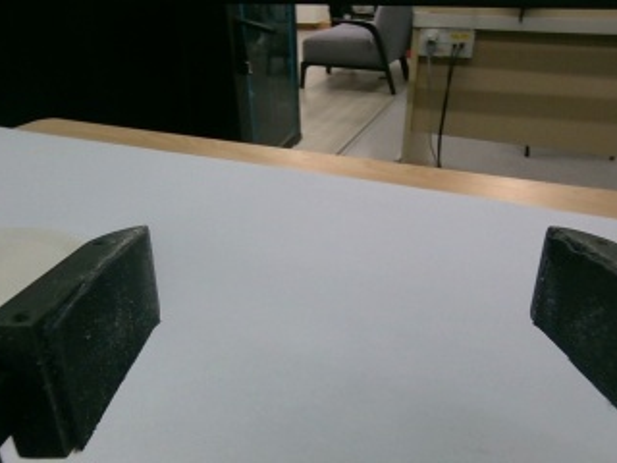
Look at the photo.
If I drew a straight line from the chair seen at (x=351, y=43) to the wooden counter seen at (x=577, y=80), how long would it be? Give it in meters. 2.05 meters.
Could you figure out which of the surface at (x=47, y=97) and the surface at (x=309, y=253) is farther away? The surface at (x=47, y=97).
What's the z-distance of the surface at (x=427, y=107) from the camera? Give it in meters. 1.44 meters.
What's the 3D distance the surface at (x=375, y=265) to the surface at (x=265, y=419)? Give it in meters. 0.13 meters.
How far from the camera would you say the chair seen at (x=351, y=43) is? Give it in meters. 2.97 meters.
The wooden counter seen at (x=577, y=80) is how far from the camera? Give it in meters. 1.19 meters.
Tell me how far into the scene the surface at (x=375, y=265) sits, measured from the camera. Give it in meters. 0.28 meters.
Q: distance between the surface at (x=309, y=253) and the surface at (x=253, y=68)? Give it in meters. 1.51 meters.
